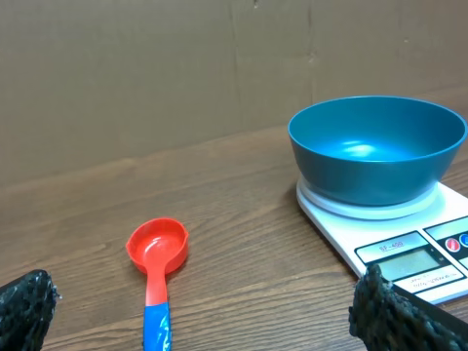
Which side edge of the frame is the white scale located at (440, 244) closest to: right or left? right
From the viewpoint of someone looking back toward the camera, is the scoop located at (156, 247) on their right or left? right
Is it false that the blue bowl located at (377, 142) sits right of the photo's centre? no
